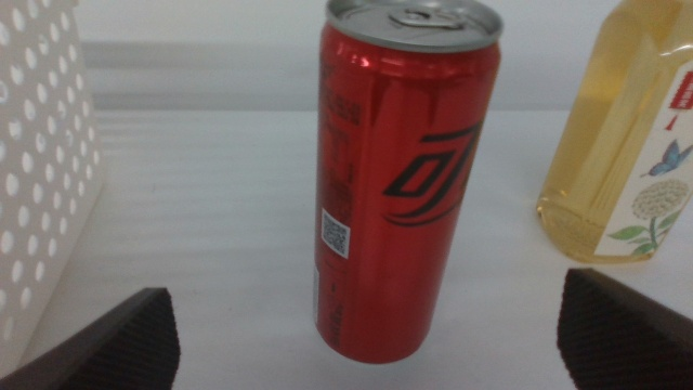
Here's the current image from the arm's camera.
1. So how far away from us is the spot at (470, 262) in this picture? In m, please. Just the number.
0.280
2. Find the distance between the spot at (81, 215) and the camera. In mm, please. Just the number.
269
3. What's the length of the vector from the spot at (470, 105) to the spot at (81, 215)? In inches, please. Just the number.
8.8
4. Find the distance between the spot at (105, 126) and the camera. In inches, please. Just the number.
14.5
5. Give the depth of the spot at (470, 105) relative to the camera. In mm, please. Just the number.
147
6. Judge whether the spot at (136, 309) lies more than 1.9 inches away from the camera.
Yep
